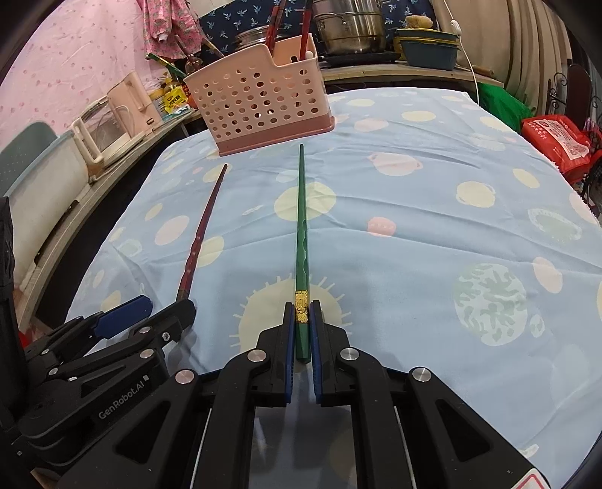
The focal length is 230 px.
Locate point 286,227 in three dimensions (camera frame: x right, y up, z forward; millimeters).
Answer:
(-12, 20, 178)

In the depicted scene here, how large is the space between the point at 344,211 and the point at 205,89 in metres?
0.268

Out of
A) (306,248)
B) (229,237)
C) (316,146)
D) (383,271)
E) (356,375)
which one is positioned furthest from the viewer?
(316,146)

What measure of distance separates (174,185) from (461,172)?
1.248 feet

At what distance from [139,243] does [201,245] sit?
0.395 feet

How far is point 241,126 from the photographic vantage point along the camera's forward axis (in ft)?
0.958

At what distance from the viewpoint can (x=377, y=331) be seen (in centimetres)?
11.0

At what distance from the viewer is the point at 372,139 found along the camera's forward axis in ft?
0.782

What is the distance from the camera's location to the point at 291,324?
100mm

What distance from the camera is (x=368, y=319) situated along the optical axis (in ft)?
0.379

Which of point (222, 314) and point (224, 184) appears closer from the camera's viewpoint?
point (222, 314)

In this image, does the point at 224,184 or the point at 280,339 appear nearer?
the point at 280,339

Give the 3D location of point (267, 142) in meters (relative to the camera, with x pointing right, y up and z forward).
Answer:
(-0.051, 0.158, 0.305)

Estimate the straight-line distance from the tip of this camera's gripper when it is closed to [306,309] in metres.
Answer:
0.008

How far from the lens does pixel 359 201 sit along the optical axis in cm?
17.5

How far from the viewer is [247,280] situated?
0.509ft

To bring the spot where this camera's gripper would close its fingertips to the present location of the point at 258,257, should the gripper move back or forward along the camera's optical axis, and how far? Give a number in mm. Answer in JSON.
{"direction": "forward", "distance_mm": 36}

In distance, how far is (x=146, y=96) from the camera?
0.486m

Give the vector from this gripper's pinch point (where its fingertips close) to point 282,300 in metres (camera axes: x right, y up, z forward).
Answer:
(-0.013, 0.008, 0.008)

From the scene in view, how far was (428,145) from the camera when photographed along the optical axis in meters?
0.207

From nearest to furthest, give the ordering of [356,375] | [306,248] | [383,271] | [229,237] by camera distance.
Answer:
[356,375] → [383,271] → [306,248] → [229,237]

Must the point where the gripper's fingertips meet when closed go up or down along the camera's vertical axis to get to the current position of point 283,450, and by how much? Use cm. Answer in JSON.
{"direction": "down", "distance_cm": 5.7}

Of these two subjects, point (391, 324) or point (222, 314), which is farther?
point (222, 314)

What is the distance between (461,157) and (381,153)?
8.8 centimetres

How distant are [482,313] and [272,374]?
0.110 m

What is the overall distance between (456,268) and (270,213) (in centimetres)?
14.8

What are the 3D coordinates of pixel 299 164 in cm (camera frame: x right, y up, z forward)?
(-0.3, 9.3, 23.3)
